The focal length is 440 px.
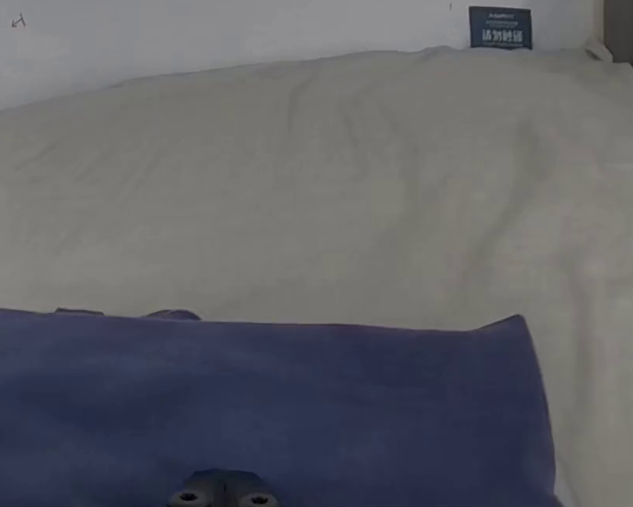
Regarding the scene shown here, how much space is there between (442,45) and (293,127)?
31.05 inches

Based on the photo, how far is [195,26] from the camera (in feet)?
3.284

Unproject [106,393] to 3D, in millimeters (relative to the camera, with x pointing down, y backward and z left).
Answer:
(48, -133, 69)

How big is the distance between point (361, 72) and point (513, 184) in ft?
1.600

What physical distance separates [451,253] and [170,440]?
0.178 m

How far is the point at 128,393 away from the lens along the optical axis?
0.438 feet

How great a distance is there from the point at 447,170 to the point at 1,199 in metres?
0.410

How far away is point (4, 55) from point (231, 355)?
1.351 m

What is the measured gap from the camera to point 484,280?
0.728ft

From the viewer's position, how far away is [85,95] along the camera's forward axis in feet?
2.923

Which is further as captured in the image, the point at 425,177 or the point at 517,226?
the point at 425,177

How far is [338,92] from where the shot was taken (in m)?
0.572

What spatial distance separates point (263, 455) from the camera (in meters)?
0.118

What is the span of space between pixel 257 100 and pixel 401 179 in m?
0.326

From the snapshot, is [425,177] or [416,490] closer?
[416,490]

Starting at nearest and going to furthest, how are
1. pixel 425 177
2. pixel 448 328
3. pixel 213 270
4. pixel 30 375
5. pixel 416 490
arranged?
pixel 416 490 < pixel 30 375 < pixel 448 328 < pixel 213 270 < pixel 425 177

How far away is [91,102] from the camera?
0.765 metres

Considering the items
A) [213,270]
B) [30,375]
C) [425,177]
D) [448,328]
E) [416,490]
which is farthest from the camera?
[425,177]

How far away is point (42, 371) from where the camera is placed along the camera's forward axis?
0.140 m

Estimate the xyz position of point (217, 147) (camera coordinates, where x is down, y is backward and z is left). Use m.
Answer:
(-0.103, -0.413, 0.092)

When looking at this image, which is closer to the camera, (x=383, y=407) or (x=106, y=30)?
(x=383, y=407)

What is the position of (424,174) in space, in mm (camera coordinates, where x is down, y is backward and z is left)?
(-59, -329, -82)

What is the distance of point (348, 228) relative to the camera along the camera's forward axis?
0.270m
